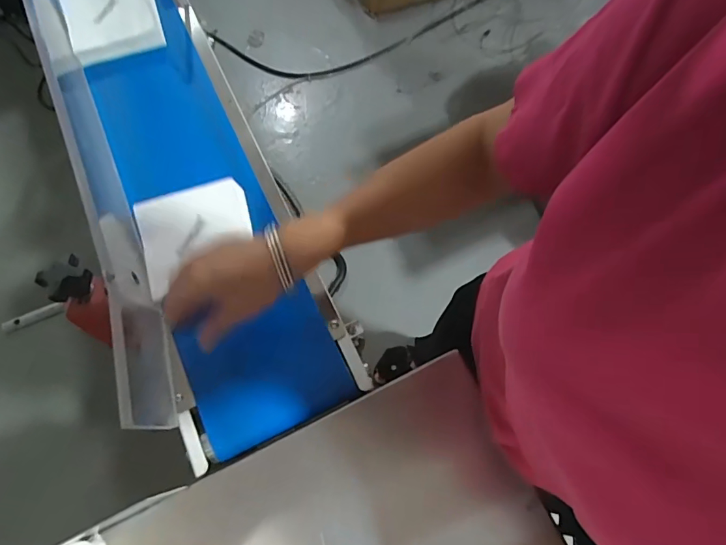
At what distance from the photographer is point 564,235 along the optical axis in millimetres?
233

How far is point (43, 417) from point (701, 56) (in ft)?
5.568

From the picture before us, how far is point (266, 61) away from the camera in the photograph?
165.7cm

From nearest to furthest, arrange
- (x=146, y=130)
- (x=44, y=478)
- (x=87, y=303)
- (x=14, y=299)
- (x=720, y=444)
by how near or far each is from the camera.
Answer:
(x=720, y=444)
(x=87, y=303)
(x=146, y=130)
(x=44, y=478)
(x=14, y=299)

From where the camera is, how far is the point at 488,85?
4.894 feet

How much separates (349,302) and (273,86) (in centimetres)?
88.6

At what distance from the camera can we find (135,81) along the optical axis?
61.1cm

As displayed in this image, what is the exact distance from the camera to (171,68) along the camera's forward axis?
0.615 metres

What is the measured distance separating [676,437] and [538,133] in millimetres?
182

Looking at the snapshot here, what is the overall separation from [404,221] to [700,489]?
0.922 ft

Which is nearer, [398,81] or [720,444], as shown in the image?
[720,444]

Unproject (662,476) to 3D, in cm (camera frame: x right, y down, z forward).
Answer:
(14.1, 9.6, 21.1)

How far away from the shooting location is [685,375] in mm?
192

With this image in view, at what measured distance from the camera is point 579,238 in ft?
0.742

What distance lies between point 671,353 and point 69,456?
163.2cm

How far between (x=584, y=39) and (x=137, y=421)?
42.4cm

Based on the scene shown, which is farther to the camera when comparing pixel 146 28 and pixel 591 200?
pixel 146 28

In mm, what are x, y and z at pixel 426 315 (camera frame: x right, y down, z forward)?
(195, 133, 1373)

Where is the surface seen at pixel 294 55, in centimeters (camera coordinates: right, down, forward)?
(-25.5, -80.5, 165.6)

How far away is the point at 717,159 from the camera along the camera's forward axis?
6.83 inches

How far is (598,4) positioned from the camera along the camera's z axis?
1.792 m

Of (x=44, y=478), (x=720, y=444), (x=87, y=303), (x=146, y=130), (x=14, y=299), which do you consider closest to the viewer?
(x=720, y=444)

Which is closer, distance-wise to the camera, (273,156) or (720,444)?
(720,444)
